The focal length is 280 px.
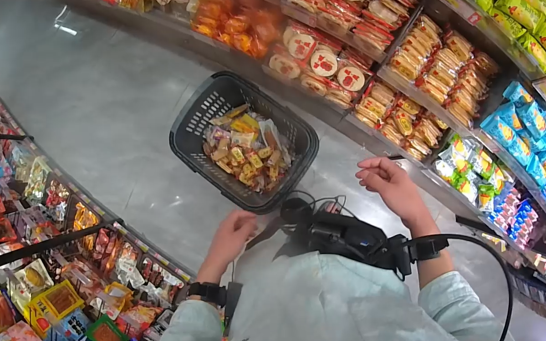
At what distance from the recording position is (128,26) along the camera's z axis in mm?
1438

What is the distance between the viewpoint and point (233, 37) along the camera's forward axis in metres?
0.788

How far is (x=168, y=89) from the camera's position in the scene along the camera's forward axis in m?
1.474

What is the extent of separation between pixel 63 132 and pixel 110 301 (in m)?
1.279

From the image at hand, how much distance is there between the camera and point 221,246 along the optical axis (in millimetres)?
517

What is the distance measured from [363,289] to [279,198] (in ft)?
2.124

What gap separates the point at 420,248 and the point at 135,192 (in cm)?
152.0

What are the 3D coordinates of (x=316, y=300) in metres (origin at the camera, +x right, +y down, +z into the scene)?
(0.052, 0.159, 0.313)

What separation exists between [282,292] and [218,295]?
16.7 cm

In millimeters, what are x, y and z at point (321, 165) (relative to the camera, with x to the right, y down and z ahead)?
(250, -25, 1433)

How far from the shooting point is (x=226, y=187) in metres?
1.057

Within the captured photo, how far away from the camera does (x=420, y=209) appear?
15.80 inches

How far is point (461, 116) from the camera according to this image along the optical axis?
1.956 ft

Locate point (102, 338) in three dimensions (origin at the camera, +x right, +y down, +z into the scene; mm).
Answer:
(-677, 607, 780)

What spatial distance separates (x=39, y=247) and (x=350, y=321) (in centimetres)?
141.9

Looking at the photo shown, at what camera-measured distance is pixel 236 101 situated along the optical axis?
128.1 centimetres

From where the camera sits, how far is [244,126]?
1223 millimetres

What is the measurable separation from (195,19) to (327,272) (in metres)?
0.862
